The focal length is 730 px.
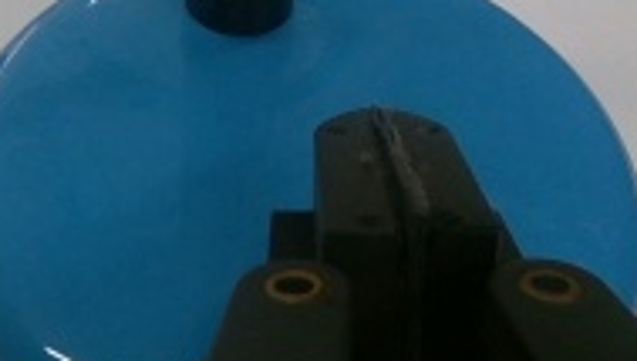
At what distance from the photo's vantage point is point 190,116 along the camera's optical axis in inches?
5.55

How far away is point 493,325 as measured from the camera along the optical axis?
0.073 meters

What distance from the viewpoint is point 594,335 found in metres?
0.067

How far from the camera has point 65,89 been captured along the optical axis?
141 millimetres

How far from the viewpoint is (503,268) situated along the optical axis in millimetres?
77

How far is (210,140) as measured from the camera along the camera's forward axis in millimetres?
137

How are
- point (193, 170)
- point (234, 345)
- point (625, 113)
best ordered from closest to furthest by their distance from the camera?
point (234, 345)
point (193, 170)
point (625, 113)

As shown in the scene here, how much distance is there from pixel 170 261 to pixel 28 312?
0.077 feet

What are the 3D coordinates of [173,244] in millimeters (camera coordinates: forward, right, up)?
(123, -25, -11)

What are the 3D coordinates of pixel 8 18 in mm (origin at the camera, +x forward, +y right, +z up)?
(187, -81, 42)

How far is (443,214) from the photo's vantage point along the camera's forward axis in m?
0.081

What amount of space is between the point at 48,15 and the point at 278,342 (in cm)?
11.5

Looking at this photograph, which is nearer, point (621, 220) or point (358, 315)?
point (358, 315)

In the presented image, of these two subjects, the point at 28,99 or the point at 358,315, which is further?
the point at 28,99

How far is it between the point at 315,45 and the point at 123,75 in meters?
0.041

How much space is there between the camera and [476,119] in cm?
14.9

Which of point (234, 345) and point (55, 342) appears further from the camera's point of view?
point (55, 342)

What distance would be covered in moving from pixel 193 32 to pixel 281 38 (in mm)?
19

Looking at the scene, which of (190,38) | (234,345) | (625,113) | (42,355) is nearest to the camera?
(234,345)

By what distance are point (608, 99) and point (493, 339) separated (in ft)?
0.459

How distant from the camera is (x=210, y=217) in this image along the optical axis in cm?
12.7

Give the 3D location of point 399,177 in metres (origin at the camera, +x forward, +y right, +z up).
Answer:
(0.090, 0.010, 0.000)

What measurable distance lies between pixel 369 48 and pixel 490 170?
3.8cm
